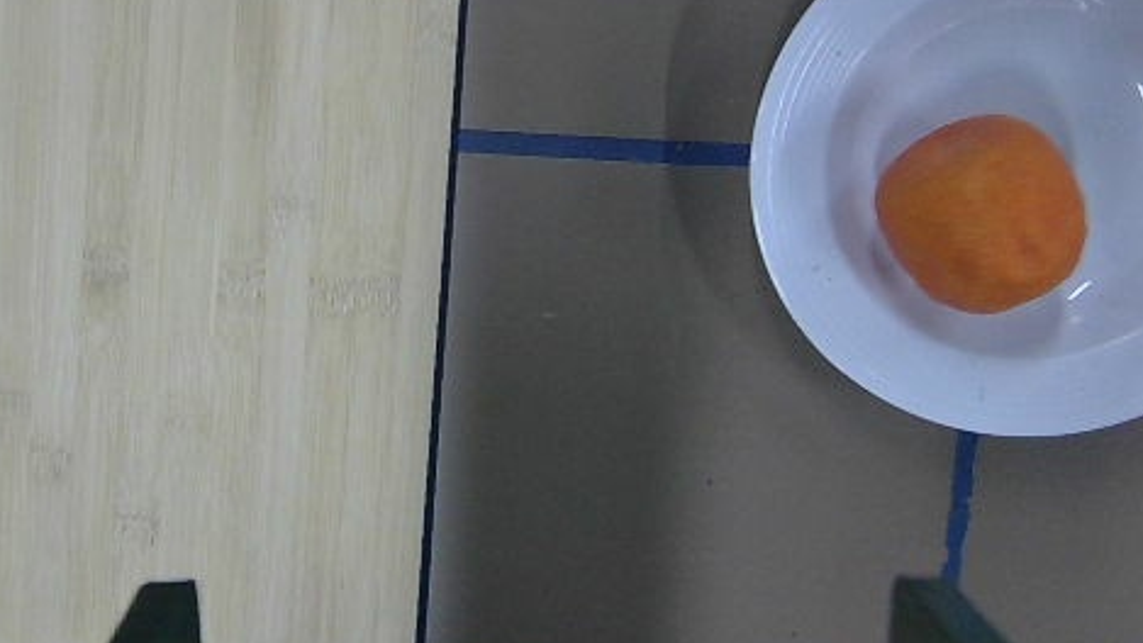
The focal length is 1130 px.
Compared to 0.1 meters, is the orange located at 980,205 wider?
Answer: no
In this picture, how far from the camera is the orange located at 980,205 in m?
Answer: 0.451 meters
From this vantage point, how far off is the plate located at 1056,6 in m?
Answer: 0.466 meters
